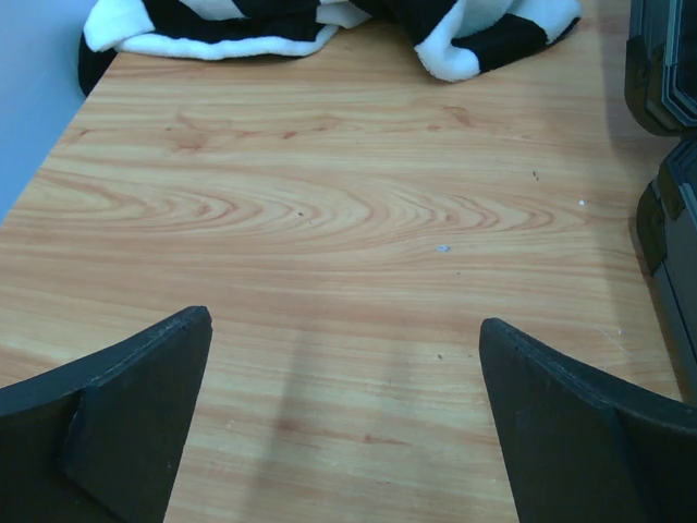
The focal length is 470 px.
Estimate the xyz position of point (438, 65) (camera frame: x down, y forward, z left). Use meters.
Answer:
(-0.130, 0.314, -0.060)

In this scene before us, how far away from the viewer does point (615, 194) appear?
0.26 m

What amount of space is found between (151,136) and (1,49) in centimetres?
12.2

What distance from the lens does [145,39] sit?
38.1 cm

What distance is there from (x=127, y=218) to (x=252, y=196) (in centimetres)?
8.0

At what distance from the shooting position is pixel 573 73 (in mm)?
321

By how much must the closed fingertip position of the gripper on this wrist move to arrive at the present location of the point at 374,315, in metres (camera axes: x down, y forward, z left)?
(0.008, 0.092, -0.014)

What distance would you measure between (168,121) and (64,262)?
124 millimetres

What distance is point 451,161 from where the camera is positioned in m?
0.29

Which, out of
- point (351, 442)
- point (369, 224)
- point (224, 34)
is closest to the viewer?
point (351, 442)

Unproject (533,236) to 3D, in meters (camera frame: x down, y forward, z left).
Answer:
(-0.013, 0.255, -0.100)

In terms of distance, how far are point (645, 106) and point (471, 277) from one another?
0.12 metres

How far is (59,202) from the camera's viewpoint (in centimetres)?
31.0

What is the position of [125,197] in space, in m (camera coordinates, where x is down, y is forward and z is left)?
(-0.041, 0.305, 0.145)

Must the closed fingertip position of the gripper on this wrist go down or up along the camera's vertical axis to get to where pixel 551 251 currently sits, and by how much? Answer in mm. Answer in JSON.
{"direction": "up", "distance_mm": 25}

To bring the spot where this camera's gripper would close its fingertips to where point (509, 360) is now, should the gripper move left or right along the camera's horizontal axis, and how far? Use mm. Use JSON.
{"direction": "right", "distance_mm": 43}

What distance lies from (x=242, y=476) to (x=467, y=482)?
0.10m

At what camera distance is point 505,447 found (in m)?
0.12

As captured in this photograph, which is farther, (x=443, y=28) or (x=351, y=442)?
(x=443, y=28)

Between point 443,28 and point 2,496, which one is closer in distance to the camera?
point 2,496

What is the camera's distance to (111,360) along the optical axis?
97 mm

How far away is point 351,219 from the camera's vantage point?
0.28 m

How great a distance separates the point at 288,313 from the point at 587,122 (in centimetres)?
22.1

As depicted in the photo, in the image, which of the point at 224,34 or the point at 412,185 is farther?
the point at 224,34

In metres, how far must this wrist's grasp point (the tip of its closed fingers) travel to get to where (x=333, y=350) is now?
0.09

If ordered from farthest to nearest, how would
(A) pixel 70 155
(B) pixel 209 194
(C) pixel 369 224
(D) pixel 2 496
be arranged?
(A) pixel 70 155 → (B) pixel 209 194 → (C) pixel 369 224 → (D) pixel 2 496

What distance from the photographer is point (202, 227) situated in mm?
285
